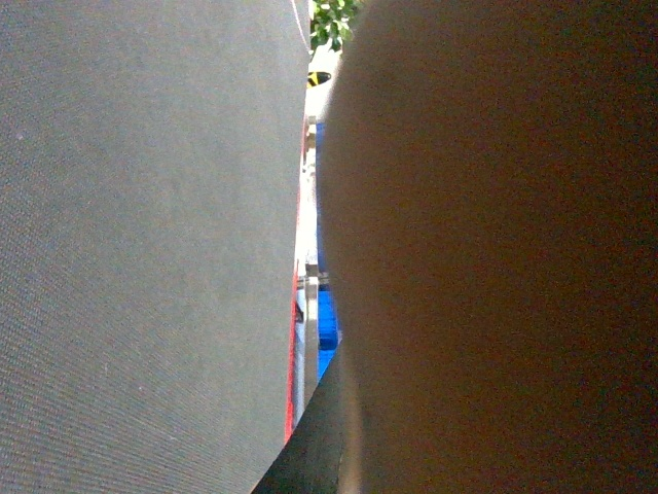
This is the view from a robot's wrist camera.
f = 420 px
What's the distance from my viewpoint to the surface at 28,324? No need to be exact. 19 cm
Who's farther from the camera here, the surface at 466,421 or the surface at 155,231? the surface at 155,231
Has the surface at 102,117 got more than 50 cm of space between it and the camera? Return a boolean. false
What is the distance between the camera and the surface at 172,472? No need to be exact. 28 cm
Please tell me the depth of the surface at 283,360 as seen from the camera. No need to be exact. 56 cm
Work out how far the surface at 99,366 is from the camera's viewpoint. No need to be exact. 23 cm
what is distance between the surface at 466,421 and the surface at 283,360
No need to be exact. 54 cm
